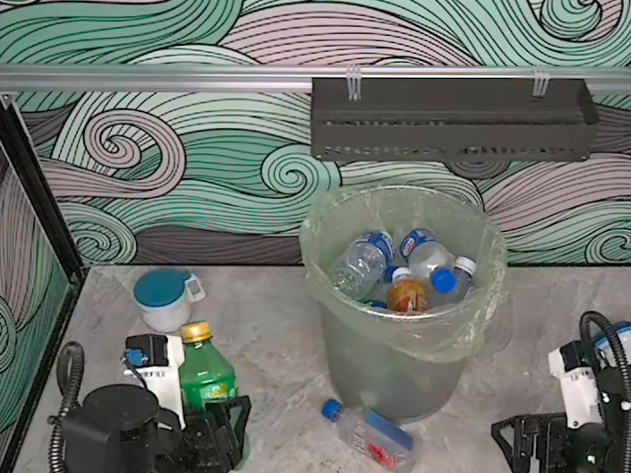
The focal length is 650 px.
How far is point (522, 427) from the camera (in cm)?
69.5
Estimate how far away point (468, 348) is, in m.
0.83
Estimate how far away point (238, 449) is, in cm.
63.7
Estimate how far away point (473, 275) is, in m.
0.94
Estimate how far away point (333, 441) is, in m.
1.00
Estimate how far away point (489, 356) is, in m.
1.10
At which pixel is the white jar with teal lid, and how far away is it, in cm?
(165, 296), 109.5 cm
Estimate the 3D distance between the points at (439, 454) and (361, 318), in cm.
30.3
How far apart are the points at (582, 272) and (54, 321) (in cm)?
99.8
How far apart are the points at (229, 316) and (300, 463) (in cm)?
32.4
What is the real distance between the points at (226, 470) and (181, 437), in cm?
5.3
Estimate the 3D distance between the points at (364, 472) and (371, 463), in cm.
1.7
